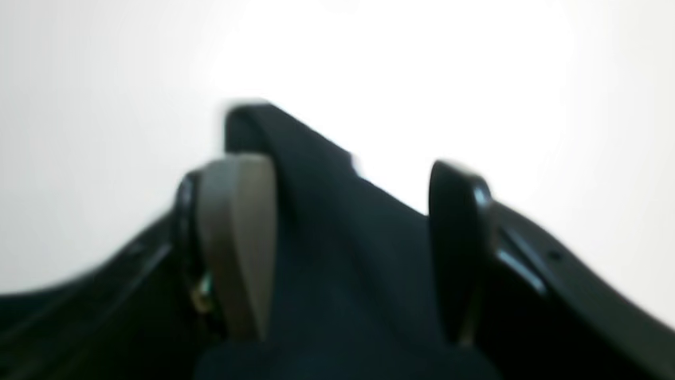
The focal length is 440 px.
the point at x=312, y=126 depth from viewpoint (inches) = 11
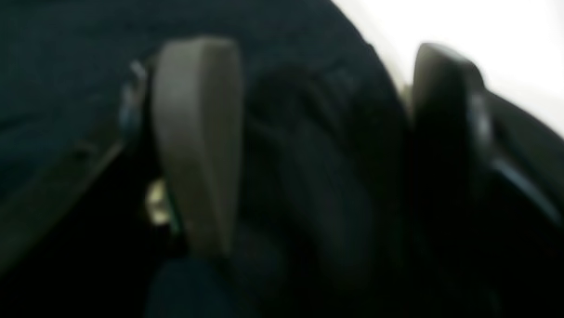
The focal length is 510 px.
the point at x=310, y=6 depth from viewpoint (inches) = 5
